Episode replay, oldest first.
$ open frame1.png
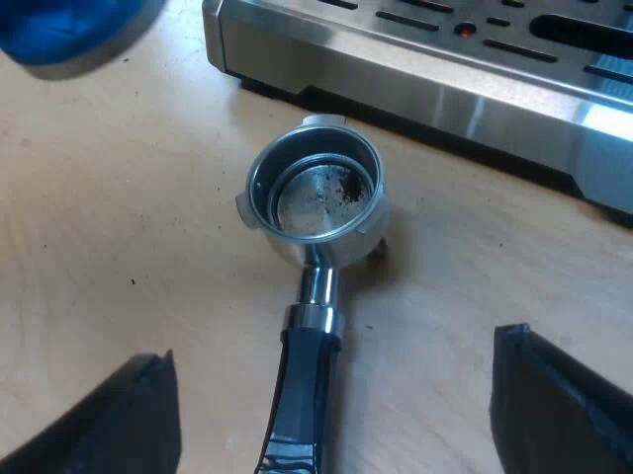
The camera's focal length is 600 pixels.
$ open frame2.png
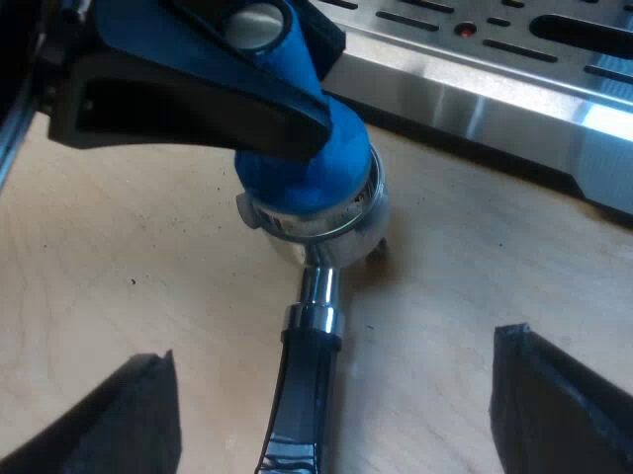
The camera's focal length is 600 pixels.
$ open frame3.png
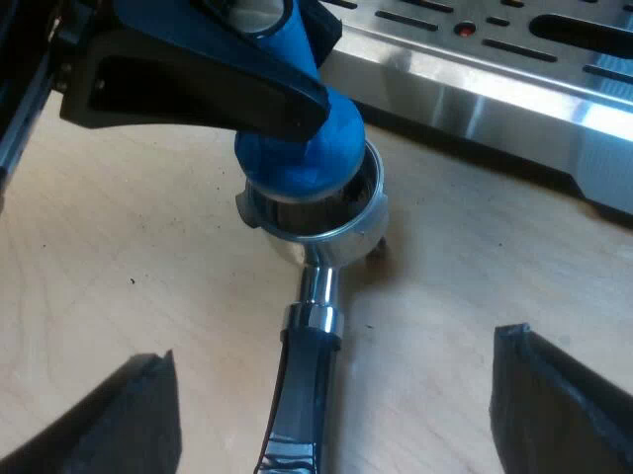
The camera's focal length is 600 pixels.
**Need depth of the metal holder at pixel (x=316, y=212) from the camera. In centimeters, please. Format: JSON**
{"value_cm": 24.2}

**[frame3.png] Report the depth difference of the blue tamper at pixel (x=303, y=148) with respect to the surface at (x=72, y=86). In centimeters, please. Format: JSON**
{"value_cm": 5.2}

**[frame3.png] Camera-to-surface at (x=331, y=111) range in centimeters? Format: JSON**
{"value_cm": 22.2}

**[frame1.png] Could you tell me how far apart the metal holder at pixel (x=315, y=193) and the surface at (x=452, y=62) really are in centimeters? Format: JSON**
{"value_cm": 9.3}

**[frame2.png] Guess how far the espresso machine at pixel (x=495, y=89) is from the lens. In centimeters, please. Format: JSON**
{"value_cm": 27.9}

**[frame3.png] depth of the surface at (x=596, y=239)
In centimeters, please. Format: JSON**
{"value_cm": 28.6}

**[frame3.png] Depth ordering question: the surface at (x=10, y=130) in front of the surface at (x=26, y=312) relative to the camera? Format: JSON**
{"value": true}

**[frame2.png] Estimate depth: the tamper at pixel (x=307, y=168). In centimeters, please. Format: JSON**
{"value_cm": 20.7}

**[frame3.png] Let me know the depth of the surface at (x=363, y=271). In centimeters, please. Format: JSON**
{"value_cm": 29.9}

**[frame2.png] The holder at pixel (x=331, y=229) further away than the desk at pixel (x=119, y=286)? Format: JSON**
{"value": false}

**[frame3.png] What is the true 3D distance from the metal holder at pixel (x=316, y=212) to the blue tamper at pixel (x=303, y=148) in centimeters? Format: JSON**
{"value_cm": 3.4}

